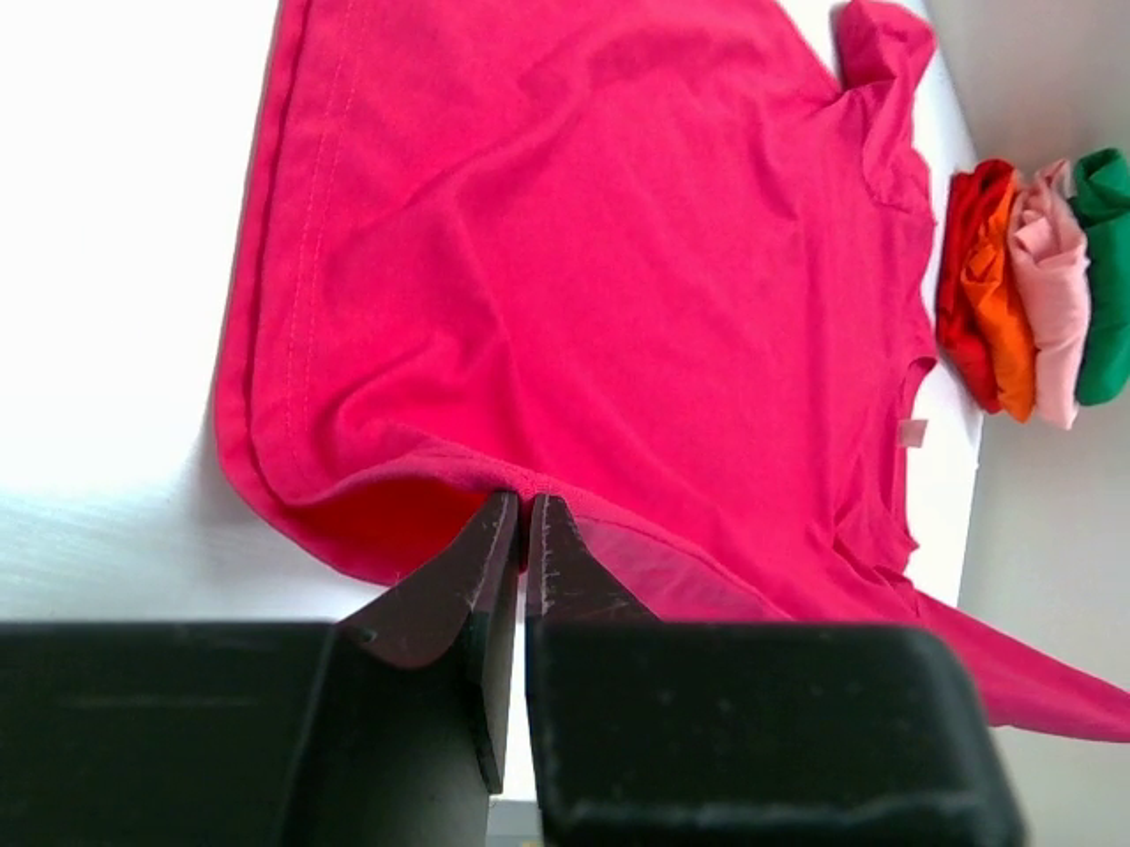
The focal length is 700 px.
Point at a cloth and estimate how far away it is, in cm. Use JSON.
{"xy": [1046, 237], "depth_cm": 65.4}
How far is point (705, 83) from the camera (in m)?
0.369
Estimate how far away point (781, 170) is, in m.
0.423
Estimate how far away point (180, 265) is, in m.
0.193
